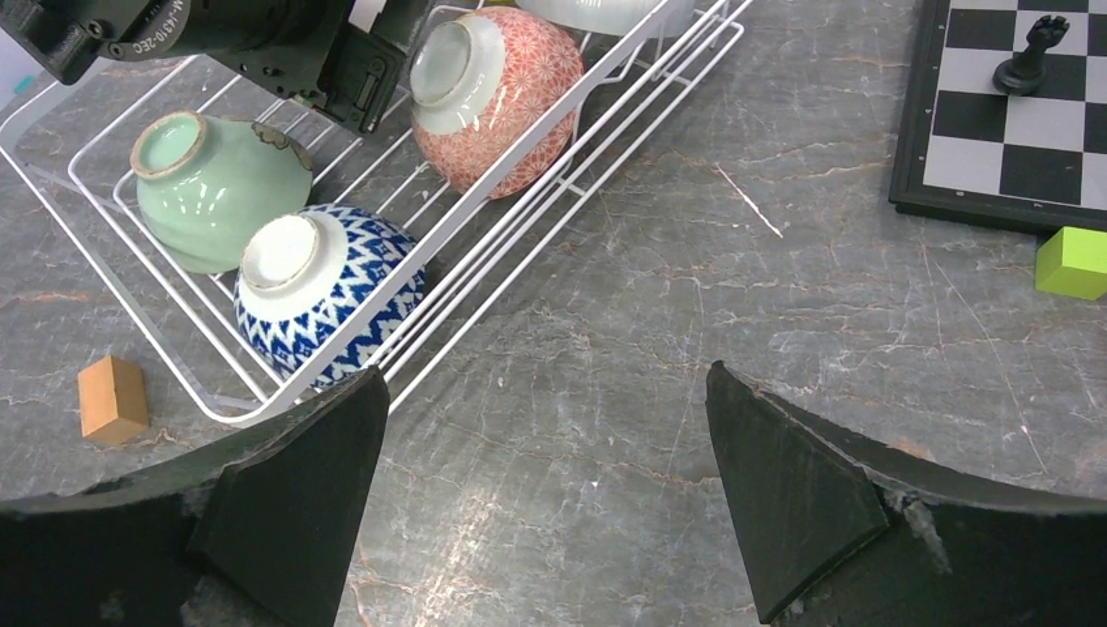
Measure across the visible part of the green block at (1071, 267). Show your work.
Physical size: about 3.4 cm
Edge pixels: (1070, 295), (1074, 228)
Apparent size = sqrt((1074 - 1070)^2 + (295 - 228)^2) = 67 px
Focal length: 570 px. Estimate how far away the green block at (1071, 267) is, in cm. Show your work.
Distance from the camera = focal length * physical size / apparent size = 570 * 3.4 / 67 = 28.9 cm
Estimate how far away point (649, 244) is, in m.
0.349
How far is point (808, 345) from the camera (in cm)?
30.2
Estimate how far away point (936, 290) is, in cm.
30.1
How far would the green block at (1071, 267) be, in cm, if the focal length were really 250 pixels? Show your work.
Distance from the camera = focal length * physical size / apparent size = 250 * 3.4 / 67 = 12.7 cm
